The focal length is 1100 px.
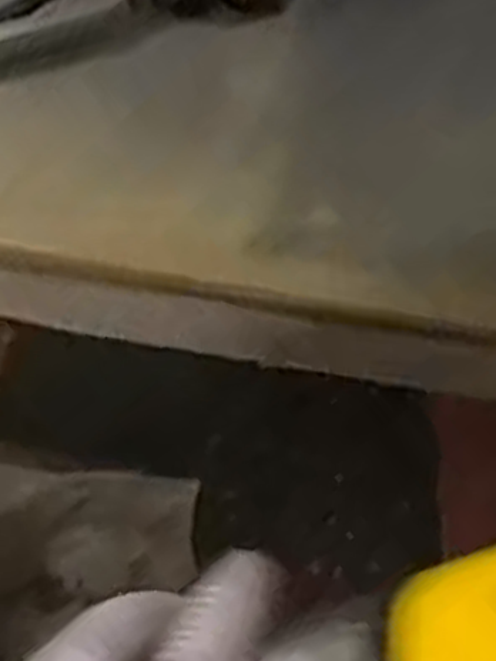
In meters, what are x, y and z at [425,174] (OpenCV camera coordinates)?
(0.043, -0.038, 0.274)

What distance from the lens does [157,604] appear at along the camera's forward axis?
0.286 metres

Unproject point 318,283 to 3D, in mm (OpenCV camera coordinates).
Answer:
(17, -11, 267)

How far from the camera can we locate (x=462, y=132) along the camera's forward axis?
0.278 meters

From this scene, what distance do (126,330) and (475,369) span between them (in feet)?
0.279

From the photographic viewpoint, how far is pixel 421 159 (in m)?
0.275

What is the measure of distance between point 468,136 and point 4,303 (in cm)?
12.2

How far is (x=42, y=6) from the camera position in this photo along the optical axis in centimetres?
27.5

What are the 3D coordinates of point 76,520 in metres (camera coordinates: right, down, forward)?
(-0.160, 0.176, 1.005)

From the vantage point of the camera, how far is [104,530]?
3.321 ft

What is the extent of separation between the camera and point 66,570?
988mm

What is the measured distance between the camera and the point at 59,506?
1000 millimetres

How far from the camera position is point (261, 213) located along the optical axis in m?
0.270

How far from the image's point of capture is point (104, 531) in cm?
101.1

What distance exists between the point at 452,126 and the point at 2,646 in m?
0.814
